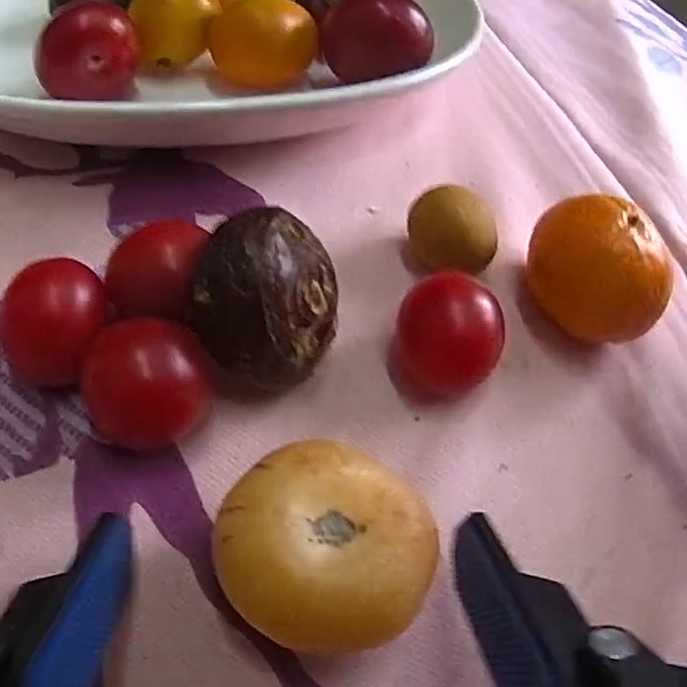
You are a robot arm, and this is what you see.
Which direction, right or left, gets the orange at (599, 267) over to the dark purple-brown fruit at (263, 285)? Left
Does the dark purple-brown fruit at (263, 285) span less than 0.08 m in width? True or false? True
